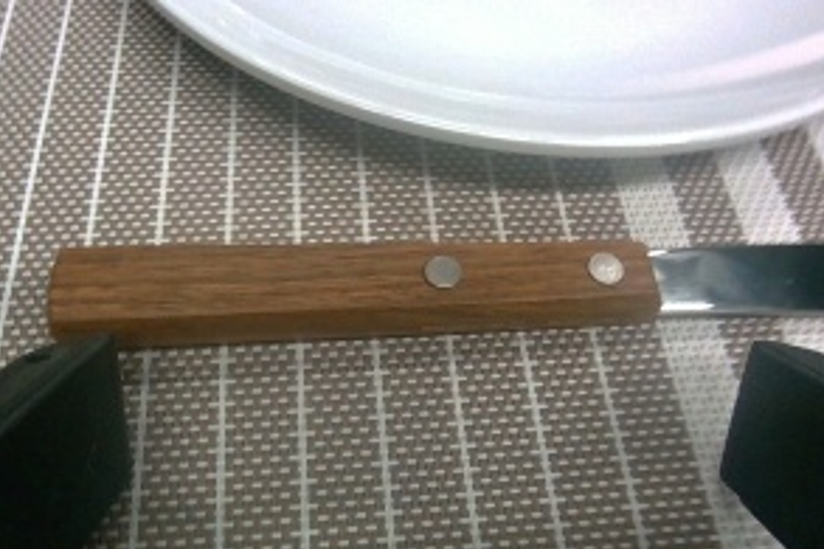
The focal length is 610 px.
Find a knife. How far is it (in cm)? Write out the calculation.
Pixel: (358, 291)
Endpoints: (505, 244), (506, 328)
Span in the image = √((506 - 505)² + (328 - 244)²) = 84 px
Real span ≈ 1.4 cm
Distance = focal length × real span / span in the image = 610 × 1.4 / 84 = 10.2 cm
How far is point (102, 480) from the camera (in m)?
0.08
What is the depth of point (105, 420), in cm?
7.7
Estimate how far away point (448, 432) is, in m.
0.10
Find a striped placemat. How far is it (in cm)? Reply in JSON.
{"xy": [336, 536], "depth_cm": 9.2}
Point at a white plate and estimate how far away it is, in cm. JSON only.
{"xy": [558, 85], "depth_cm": 12.3}
